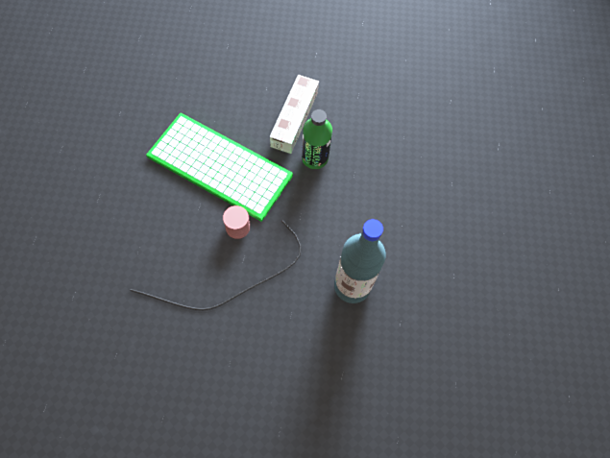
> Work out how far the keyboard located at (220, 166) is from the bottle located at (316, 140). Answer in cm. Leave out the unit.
22.9
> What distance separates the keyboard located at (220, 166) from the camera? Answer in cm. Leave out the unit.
122.6
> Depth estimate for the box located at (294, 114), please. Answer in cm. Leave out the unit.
125.1
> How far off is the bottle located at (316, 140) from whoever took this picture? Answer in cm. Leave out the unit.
114.2
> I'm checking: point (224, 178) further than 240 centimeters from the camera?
No.
